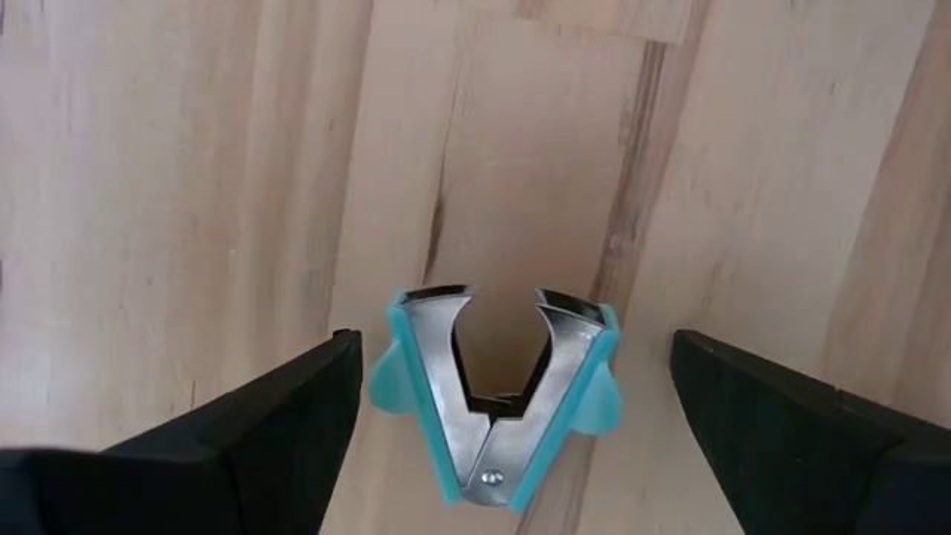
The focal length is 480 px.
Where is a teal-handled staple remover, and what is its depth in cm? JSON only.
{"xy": [494, 436], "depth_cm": 10.4}
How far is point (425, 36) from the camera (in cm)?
10.5
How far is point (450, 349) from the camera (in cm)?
9.8
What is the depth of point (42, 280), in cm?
12.2
